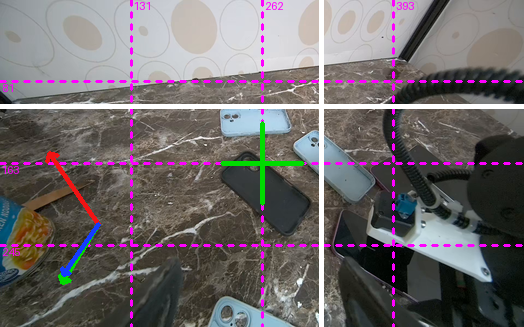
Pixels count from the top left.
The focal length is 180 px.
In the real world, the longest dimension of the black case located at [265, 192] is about fifteen centimetres.
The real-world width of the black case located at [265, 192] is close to eight centimetres.
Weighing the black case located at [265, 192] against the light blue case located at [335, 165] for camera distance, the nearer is the black case.
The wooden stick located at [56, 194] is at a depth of twenty-seven centimetres.
